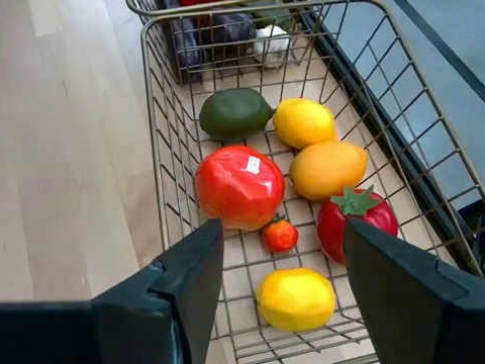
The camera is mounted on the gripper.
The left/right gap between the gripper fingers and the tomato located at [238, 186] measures 1.9 cm left.
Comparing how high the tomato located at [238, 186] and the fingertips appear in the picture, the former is higher.
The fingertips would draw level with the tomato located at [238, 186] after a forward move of 16.5 cm.
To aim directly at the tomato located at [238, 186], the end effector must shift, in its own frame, down.
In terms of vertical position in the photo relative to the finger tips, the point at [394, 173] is further up.
